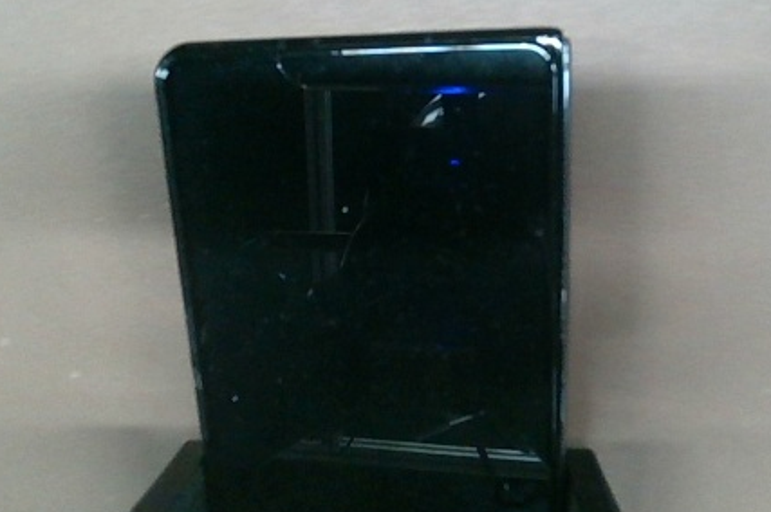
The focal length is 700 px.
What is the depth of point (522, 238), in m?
0.12
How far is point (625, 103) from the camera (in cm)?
12.9
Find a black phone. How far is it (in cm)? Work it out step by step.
Location: (367, 184)
Edges: (192, 344), (564, 337)
Span in the image = √((564 - 192)² + (344 - 337)²) = 372 px
Actual span ≈ 7.2 cm
Depth = focal length × actual span / span in the image = 700 × 7.2 / 372 = 13.5 cm
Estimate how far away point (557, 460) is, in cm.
13.5
